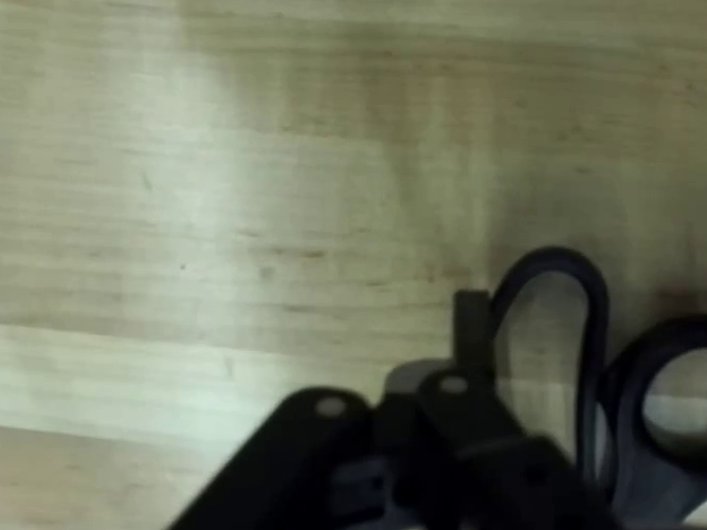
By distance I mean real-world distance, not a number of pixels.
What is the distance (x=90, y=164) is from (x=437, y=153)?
0.086m

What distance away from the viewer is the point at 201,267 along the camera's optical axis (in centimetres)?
20.1

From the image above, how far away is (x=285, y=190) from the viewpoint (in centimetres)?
19.2

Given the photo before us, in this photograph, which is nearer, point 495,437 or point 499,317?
point 495,437

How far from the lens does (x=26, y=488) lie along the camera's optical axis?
22.2cm

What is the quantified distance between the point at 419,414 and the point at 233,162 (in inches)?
3.82

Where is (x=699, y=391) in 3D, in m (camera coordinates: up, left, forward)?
(-0.030, -0.081, 0.174)

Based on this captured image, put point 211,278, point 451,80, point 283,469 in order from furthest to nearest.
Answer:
point 211,278 > point 451,80 > point 283,469

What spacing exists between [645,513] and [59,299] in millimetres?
155

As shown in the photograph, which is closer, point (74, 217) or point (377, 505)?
point (377, 505)

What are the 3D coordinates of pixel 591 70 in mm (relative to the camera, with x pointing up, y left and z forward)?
(44, -54, 170)

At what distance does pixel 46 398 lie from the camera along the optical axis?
8.54 inches

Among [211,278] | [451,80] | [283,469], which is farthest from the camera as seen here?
[211,278]

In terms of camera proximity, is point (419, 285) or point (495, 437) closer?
point (495, 437)

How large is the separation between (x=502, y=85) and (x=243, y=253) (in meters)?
0.075

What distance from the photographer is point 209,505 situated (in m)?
0.099

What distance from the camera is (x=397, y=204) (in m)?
0.186

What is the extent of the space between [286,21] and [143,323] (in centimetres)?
8.3

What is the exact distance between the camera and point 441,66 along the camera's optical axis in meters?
0.178

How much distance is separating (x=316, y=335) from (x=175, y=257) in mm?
40

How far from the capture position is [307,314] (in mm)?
196

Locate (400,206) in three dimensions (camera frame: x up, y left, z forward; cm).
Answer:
(1.4, -1.1, 18.6)

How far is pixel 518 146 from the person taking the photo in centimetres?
17.7
